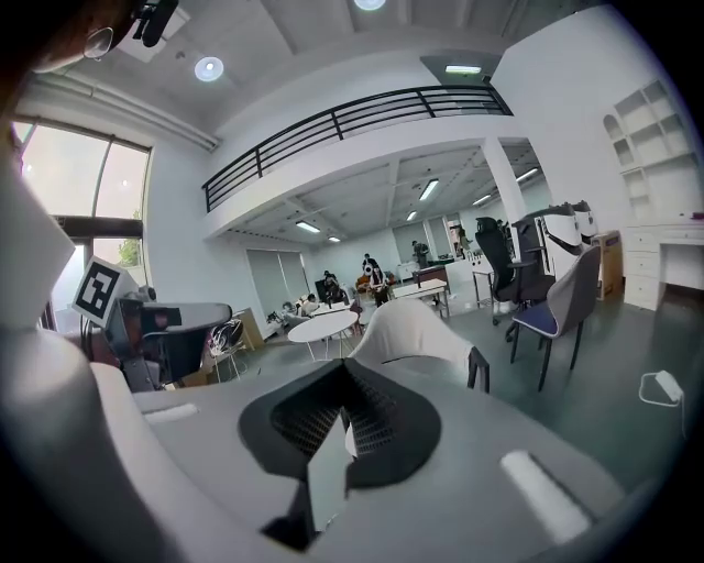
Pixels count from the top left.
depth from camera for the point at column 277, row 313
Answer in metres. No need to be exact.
4.63m
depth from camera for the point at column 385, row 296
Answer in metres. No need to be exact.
3.96m
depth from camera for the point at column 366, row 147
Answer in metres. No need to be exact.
1.89m
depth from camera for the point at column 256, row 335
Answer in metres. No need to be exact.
3.48m
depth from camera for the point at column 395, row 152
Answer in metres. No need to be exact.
1.86m
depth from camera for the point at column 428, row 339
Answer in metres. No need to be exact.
0.64m
